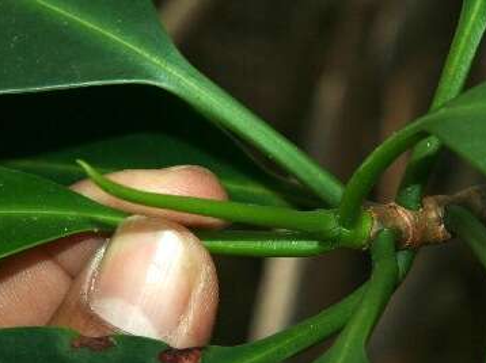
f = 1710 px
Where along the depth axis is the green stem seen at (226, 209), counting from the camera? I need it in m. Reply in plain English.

The green stem seen at (226, 209) is at a depth of 0.221 m.

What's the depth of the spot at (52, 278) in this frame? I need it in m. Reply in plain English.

The depth of the spot at (52, 278) is 0.288 m.

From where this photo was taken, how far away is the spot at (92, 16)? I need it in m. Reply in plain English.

The range from the camera to the spot at (92, 16) is 0.254 m.

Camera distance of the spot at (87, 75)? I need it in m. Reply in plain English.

From the look of it, the spot at (87, 75) is 0.247 m from the camera.

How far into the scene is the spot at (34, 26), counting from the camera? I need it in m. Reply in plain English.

From the look of it, the spot at (34, 26) is 0.250 m from the camera.

